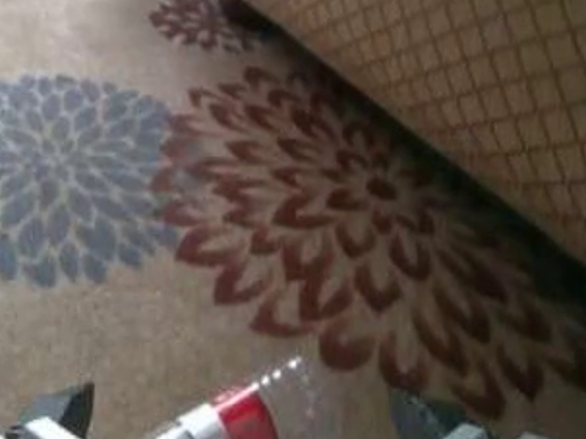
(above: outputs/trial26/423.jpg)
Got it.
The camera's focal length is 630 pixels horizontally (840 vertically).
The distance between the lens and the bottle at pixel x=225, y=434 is 412mm.
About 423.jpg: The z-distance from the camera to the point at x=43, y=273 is 574mm.
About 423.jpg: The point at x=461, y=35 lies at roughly 699mm from the camera.
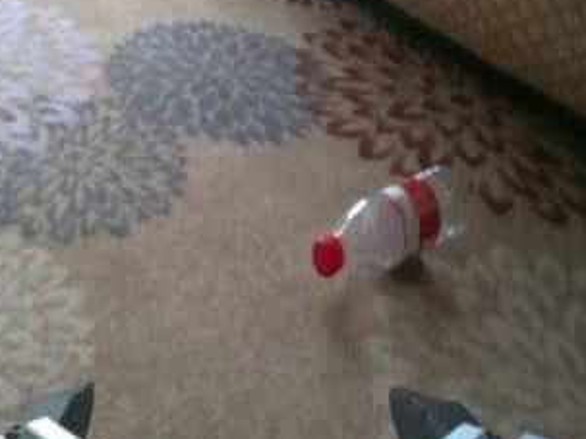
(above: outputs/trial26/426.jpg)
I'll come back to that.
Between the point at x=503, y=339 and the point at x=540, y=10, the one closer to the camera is the point at x=503, y=339.
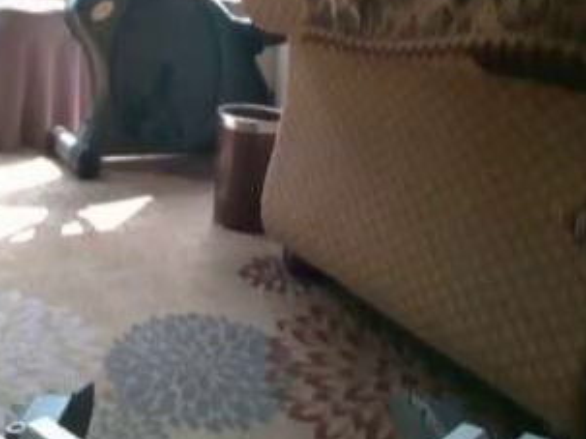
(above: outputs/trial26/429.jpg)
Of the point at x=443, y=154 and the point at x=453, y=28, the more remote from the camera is the point at x=443, y=154.
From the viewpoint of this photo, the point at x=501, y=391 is 1127mm away.
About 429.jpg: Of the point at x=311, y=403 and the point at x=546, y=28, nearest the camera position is the point at x=546, y=28.
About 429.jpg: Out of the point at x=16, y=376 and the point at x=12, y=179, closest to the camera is the point at x=16, y=376.
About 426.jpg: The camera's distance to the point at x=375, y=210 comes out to 671mm.
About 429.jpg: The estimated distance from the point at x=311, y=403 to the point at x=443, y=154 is 423mm.
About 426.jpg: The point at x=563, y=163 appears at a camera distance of 957mm.
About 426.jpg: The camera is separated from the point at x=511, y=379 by 613mm.
